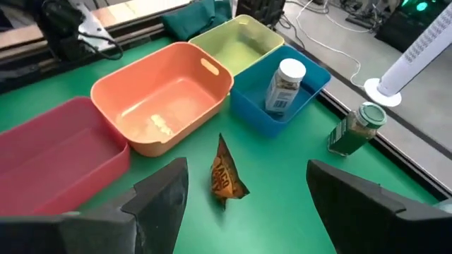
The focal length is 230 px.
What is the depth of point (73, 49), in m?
0.438
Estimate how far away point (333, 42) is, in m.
2.125
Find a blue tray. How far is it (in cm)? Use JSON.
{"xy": [251, 81], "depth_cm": 48.4}
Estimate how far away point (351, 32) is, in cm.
227.2
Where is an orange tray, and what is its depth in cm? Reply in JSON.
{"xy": [159, 97], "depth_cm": 44.3}
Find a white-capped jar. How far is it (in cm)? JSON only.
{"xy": [289, 74], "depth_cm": 37.2}
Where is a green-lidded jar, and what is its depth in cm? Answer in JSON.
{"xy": [355, 130], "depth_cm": 36.2}
